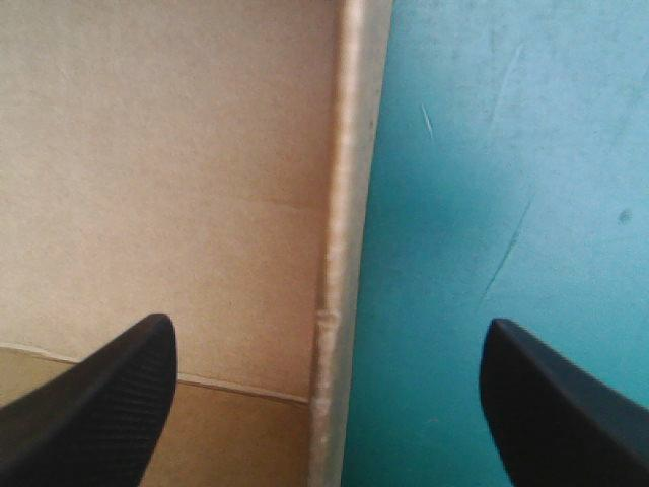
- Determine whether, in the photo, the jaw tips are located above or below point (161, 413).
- above
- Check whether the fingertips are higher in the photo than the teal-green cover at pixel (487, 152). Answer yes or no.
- no
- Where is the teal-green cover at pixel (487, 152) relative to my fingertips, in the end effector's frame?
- 5.6 centimetres right; 3.3 centimetres up; 6.9 centimetres forward
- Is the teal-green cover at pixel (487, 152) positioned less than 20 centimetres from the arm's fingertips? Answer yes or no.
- yes
